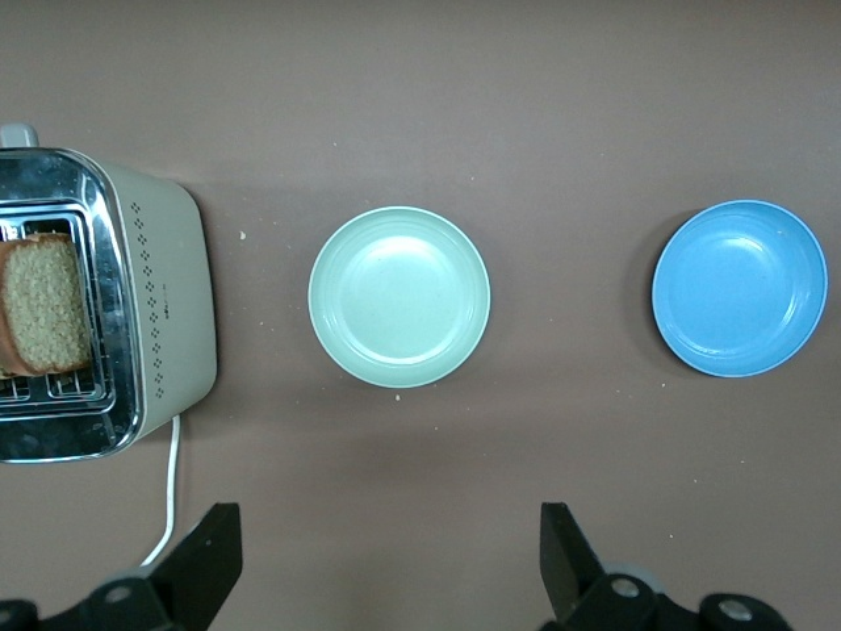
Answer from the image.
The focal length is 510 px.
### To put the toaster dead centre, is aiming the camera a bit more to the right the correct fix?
No

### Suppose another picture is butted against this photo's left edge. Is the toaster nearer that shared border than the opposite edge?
Yes

